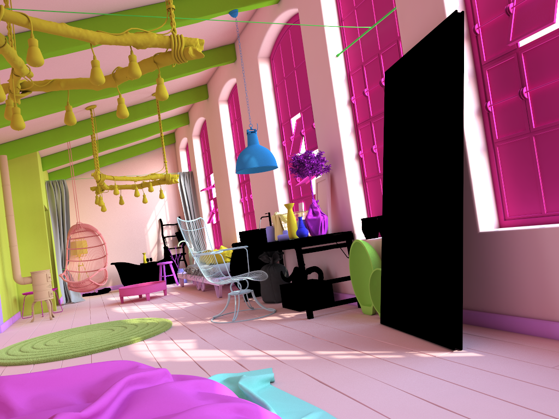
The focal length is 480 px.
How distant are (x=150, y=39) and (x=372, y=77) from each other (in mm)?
2329

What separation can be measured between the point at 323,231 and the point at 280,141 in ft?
7.92

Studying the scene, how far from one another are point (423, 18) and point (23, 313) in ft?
28.8

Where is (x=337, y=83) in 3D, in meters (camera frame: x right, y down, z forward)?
(0.63, -1.43, 5.26)

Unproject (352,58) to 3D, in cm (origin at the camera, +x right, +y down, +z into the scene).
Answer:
(78, -169, 521)

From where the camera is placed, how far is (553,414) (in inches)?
78.6

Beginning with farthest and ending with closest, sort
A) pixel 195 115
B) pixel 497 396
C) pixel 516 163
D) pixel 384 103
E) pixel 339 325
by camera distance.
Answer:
pixel 195 115
pixel 384 103
pixel 339 325
pixel 516 163
pixel 497 396

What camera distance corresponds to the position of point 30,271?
9.31 m

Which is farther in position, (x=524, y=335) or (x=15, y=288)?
(x=15, y=288)

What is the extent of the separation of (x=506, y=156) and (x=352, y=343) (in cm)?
176

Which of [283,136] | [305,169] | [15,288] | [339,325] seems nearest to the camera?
[339,325]

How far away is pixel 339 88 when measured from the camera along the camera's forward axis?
526 cm

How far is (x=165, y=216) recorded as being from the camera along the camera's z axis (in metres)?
13.6

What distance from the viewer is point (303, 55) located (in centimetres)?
627

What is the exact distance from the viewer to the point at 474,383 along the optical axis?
2466mm

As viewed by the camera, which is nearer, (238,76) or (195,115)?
(238,76)

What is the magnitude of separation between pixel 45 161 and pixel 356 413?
33.2 ft

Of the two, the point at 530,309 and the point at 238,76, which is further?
the point at 238,76

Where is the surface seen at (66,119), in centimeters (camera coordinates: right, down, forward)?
(-184, -83, 418)

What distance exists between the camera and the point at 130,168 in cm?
1332

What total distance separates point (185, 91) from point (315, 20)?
16.1ft

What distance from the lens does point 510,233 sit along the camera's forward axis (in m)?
3.27

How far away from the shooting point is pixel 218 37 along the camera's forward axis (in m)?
7.50
